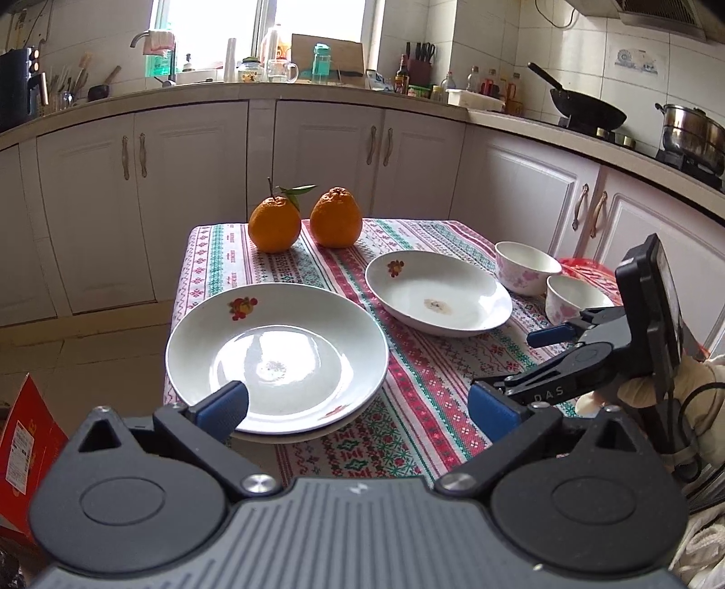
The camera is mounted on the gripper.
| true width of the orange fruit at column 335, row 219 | 7.9 centimeters. |
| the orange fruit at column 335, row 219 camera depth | 48.6 centimeters. |
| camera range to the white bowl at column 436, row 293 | 44.4 centimeters. |
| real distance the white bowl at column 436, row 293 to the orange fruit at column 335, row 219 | 18.0 centimeters. |
